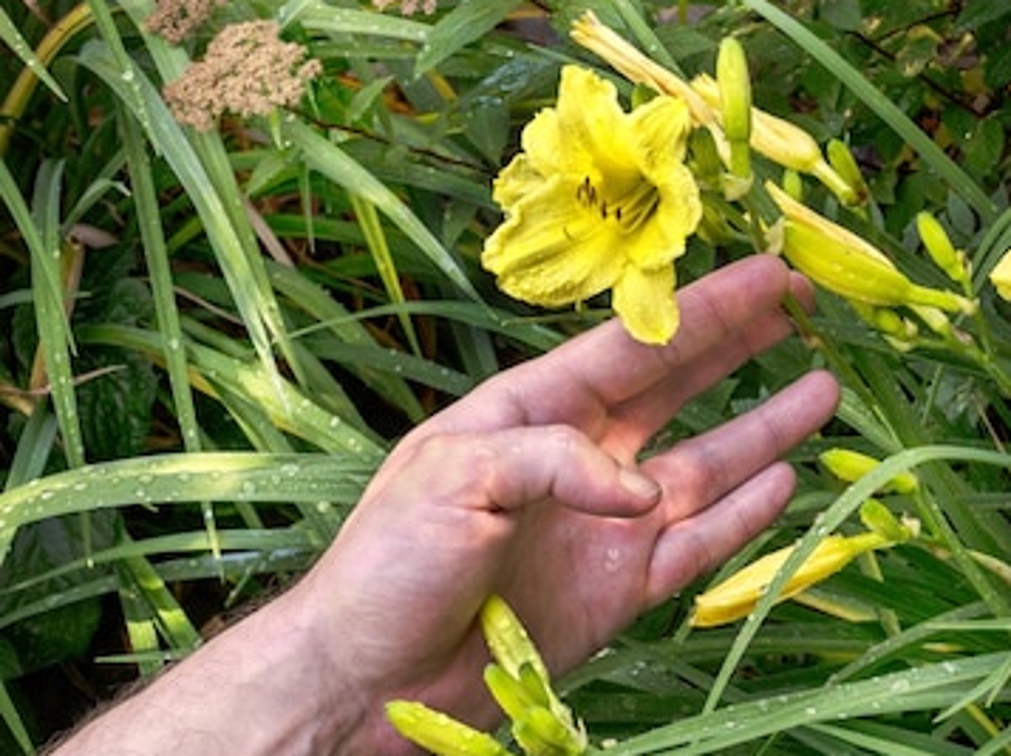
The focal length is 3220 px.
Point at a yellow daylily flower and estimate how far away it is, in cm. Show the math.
Position in the image: (598, 205)
Opposite edges: (601, 77), (630, 332)
Size in pixels = √((630 − 601)² + (332 − 77)²) = 257 px
Actual size ≈ 7.3 cm
Depth = focal length × actual size / size in pixels = 3220 × 7.3 / 257 = 91.5 cm
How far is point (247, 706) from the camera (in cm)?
101.1
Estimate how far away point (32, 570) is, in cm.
131.8
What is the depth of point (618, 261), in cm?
92.7
